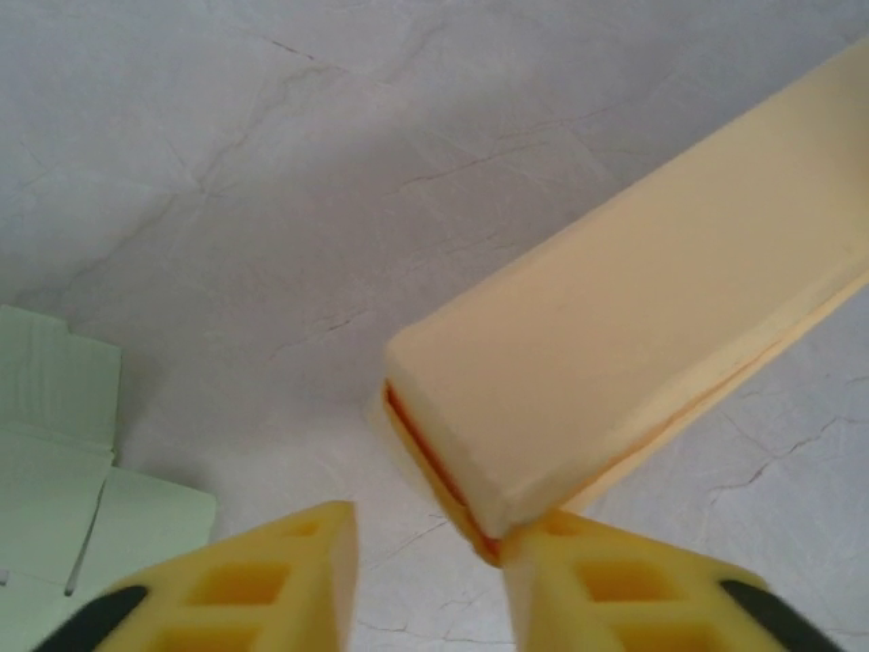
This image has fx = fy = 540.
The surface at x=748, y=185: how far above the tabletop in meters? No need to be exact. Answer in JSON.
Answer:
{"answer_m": 0.11}
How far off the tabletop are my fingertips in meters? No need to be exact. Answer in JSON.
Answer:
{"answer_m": 0.10}
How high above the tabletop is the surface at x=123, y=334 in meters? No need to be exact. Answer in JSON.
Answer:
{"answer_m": 0.00}
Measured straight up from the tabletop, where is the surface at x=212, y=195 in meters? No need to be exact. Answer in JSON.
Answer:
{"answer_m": 0.00}
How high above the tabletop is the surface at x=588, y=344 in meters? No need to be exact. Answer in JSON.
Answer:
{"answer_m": 0.11}
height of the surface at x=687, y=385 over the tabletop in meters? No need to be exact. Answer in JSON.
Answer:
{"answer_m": 0.11}
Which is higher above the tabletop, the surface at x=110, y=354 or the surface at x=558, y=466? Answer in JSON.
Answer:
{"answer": "surface at x=558, y=466"}
